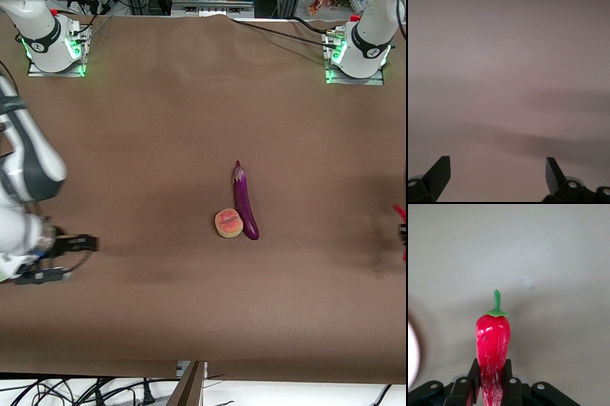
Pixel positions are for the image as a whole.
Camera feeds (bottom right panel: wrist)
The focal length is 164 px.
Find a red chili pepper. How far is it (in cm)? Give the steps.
Position in the image: (491, 347)
Edge pixels: (476, 348), (507, 348)
Apparent span = 507 - 476 = 31 px
True span ≈ 2.7 cm
Distance from the camera = focal length · true span / apparent span = 164 · 2.7 / 31 = 14.3 cm
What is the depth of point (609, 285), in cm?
25.3
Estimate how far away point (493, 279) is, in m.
0.263
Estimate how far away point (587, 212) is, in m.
0.240
